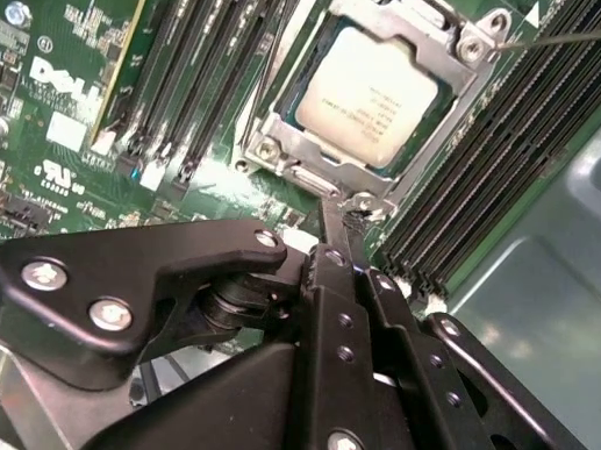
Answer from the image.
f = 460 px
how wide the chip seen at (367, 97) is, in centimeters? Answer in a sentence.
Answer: The real-world width of the chip seen at (367, 97) is close to 4.3 centimeters.
